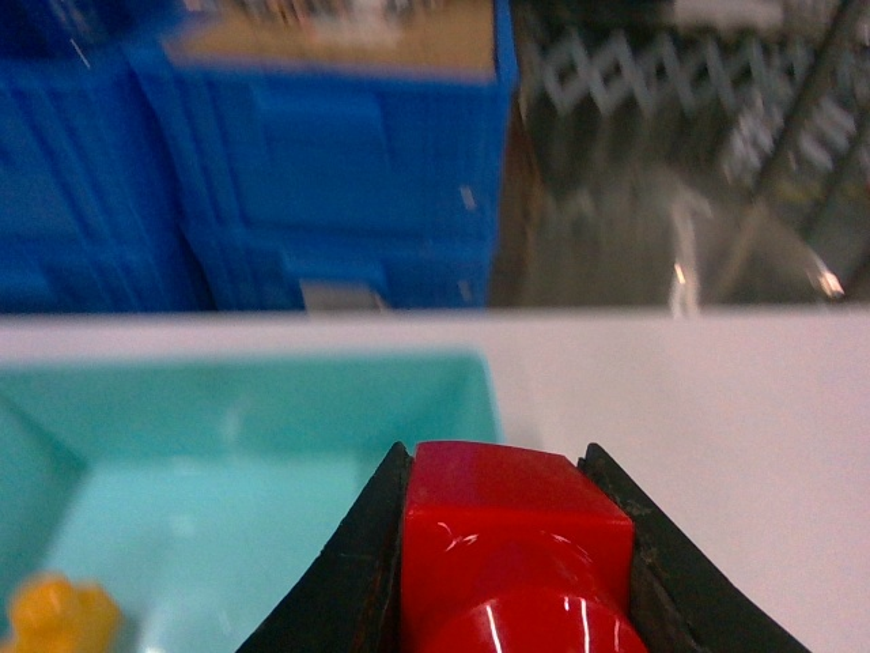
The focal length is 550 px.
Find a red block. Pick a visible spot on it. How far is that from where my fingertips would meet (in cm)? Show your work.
Where the fingertips would meet: at (490, 464), depth ≈ 10.1 cm
Red block: at (510, 544), depth ≈ 7.1 cm
Ahead = object depth - fingertip depth = 7.1 - 10.1 = -3.0 cm
Right of the fingertips ≈ 0.0 cm
Down from the fingertips ≈ 0.4 cm
Total distance = √(ahead² + right² + down²) = √((-3.0)² + 0.0² + 0.4²) = 3.0 cm
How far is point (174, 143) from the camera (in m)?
0.48
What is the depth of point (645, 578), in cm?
7.0
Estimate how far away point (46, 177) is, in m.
0.46
